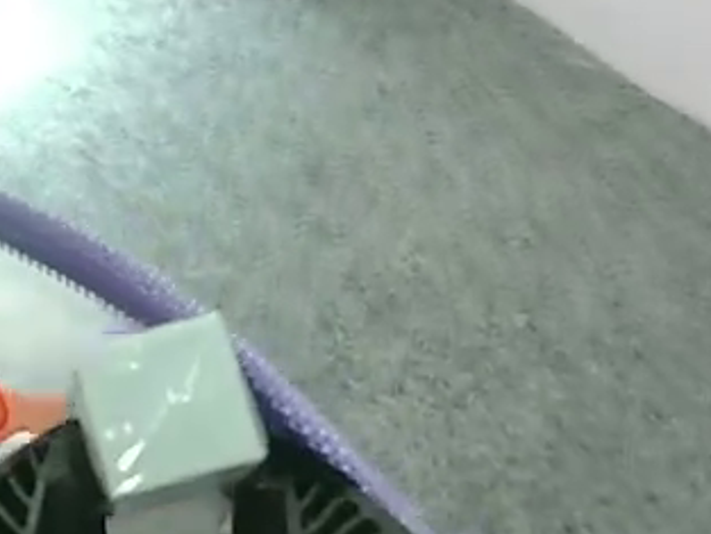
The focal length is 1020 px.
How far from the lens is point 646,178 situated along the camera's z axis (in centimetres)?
43.0

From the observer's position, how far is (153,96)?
410mm

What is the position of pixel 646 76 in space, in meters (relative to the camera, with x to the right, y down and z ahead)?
(0.136, -0.090, 0.504)

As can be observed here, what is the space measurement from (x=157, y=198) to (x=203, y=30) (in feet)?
0.35

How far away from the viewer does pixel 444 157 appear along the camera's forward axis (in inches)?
16.41

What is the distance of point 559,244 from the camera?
395 mm

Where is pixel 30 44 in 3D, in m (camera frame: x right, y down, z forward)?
(-0.136, -0.094, 0.417)

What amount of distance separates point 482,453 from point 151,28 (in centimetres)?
23.5

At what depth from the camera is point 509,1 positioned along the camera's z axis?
0.50 metres

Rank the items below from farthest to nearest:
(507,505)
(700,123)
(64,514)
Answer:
1. (700,123)
2. (507,505)
3. (64,514)

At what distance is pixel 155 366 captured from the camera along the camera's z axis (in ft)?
0.39

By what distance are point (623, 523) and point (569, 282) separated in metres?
0.10

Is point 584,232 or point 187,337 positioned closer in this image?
point 187,337

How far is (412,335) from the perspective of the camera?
13.92 inches

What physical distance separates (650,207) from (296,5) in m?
0.18

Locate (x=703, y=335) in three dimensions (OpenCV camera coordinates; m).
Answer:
(0.121, 0.024, 0.379)

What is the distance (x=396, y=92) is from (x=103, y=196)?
0.14 metres

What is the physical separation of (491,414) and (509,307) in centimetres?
4.7

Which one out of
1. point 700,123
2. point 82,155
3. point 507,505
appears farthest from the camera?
point 700,123

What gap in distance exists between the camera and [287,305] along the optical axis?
351 mm

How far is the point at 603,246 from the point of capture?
0.40 metres

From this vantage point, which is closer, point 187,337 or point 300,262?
point 187,337

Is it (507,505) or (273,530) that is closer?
(273,530)
